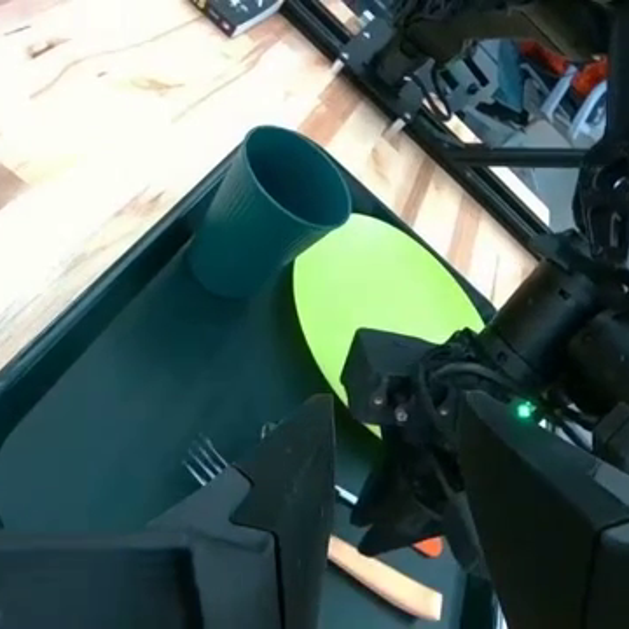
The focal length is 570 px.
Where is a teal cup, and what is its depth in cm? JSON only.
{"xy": [282, 168], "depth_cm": 38.9}
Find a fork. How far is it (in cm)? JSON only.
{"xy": [406, 593], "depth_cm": 37.7}
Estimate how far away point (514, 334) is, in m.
0.284
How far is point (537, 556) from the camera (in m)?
0.072
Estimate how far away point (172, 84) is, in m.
0.502
